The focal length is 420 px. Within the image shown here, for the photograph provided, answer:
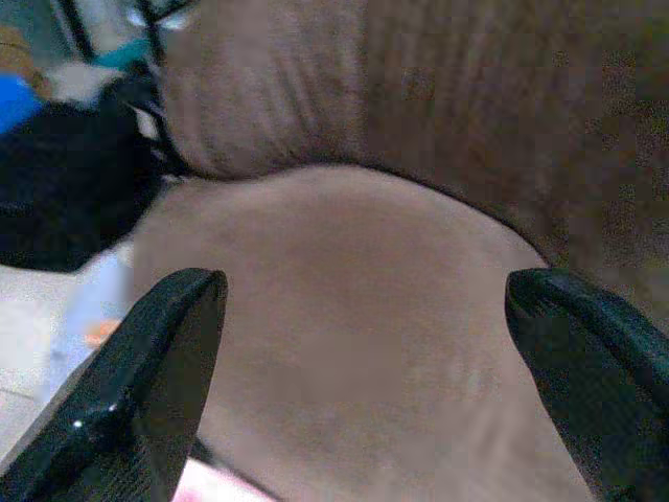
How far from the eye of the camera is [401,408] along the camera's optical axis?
46.0 centimetres

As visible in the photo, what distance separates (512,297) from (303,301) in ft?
1.475

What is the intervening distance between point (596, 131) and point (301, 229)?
41.1 centimetres

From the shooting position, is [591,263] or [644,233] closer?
[644,233]

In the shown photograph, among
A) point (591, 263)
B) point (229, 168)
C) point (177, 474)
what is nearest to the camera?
point (177, 474)

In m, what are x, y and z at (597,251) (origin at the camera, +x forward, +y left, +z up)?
(0.508, -0.321, -0.005)

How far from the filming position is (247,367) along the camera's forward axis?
49.4cm

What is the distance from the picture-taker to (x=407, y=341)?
506 mm

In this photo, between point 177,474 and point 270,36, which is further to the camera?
point 270,36

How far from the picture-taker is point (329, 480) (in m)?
0.434

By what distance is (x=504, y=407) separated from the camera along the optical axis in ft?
1.531

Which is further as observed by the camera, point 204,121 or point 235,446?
point 204,121

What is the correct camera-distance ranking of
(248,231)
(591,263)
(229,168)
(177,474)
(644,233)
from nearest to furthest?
1. (177,474)
2. (644,233)
3. (591,263)
4. (248,231)
5. (229,168)

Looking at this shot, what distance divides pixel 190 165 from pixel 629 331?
0.756 m

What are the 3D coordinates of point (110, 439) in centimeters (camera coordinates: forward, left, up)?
(5.7, 3.0, -2.6)

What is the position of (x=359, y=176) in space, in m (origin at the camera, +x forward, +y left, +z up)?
(0.762, -0.049, 0.127)

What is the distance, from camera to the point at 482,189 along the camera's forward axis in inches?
26.93

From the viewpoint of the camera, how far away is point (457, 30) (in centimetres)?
62.2

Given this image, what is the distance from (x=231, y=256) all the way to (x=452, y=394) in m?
0.336

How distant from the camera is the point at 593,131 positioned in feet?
1.758

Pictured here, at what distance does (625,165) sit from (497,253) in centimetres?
20.2

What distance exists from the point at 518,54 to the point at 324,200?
35.0cm

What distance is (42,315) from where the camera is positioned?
101.5 cm
